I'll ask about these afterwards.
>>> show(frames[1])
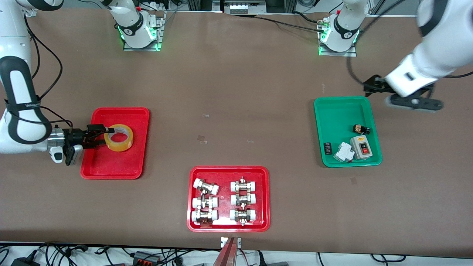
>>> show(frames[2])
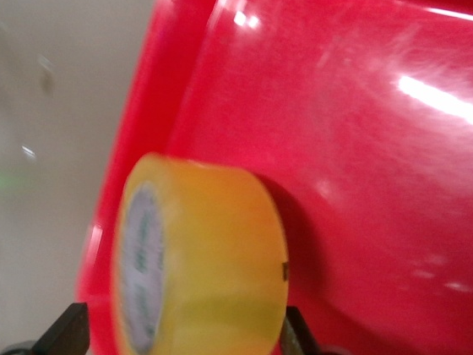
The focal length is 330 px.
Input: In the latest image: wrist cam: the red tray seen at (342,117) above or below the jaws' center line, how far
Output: 9.7 centimetres up
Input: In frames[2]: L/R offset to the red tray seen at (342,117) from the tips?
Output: 7.3 centimetres right
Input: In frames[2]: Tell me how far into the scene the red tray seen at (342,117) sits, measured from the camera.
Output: 15.3 centimetres
